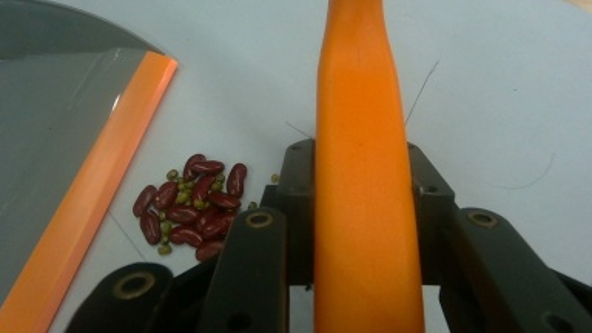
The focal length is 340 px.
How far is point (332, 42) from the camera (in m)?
0.100
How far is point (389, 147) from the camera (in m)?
0.084
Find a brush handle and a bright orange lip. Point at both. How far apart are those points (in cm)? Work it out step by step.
Brush handle: at (364, 154), depth ≈ 8.3 cm
Bright orange lip: at (102, 178), depth ≈ 15.6 cm
Offset across the image ≈ 11.3 cm
Depth offset = 15.6 - 8.3 = 7.3 cm
Total distance = √(offset across the image² + depth offset²) = √(11.3² + 7.3²) = 13.5 cm
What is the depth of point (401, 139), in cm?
8.7
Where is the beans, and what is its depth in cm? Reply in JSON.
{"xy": [190, 210], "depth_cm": 14.6}
